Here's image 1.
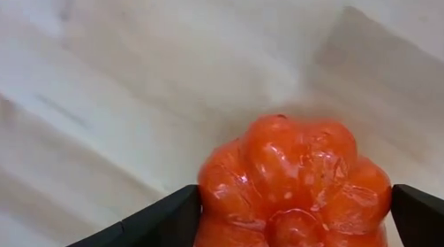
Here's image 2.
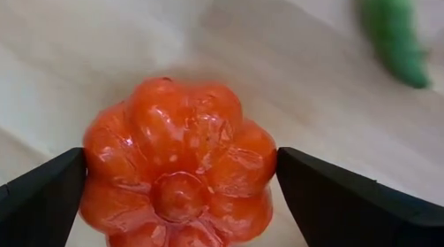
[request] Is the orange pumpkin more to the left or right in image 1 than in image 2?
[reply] right
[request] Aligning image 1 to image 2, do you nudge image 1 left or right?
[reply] left
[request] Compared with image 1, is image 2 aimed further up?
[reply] no
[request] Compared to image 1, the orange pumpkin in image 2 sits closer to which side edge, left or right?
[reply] left
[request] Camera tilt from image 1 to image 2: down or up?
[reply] down
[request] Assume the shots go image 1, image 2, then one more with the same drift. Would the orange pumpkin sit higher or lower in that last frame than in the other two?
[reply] higher
